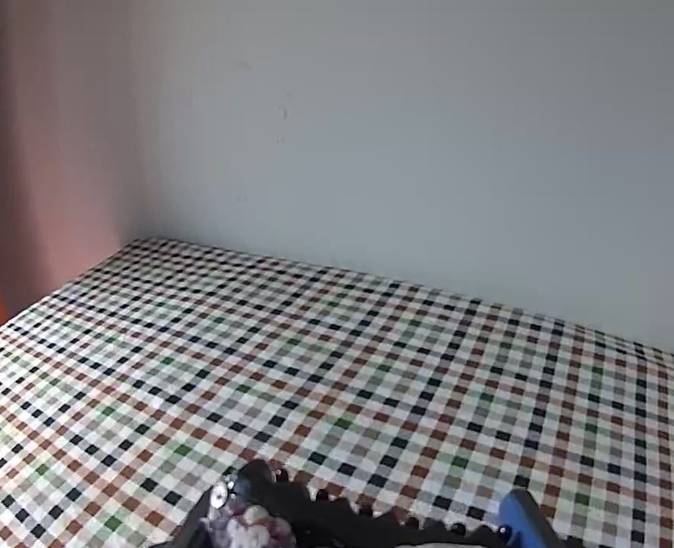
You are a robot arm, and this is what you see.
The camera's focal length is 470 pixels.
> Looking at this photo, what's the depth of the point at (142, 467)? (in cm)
The depth of the point at (142, 467) is 19.0 centimetres.
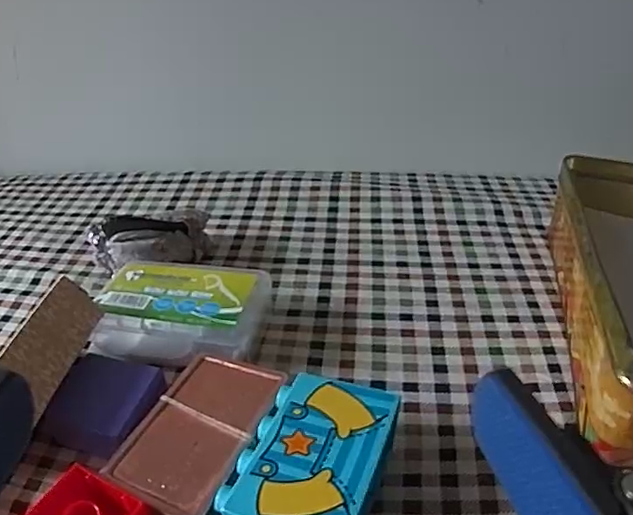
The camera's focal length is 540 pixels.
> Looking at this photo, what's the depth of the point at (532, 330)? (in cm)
The depth of the point at (532, 330) is 26.0 centimetres.
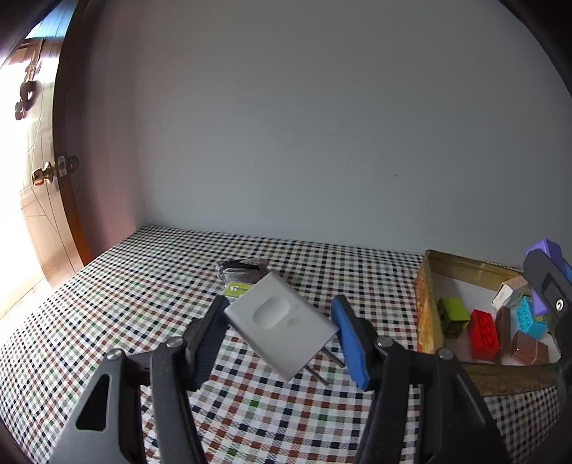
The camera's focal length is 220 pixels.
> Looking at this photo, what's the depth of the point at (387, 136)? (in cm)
The depth of the point at (387, 136) is 28.0 centimetres.
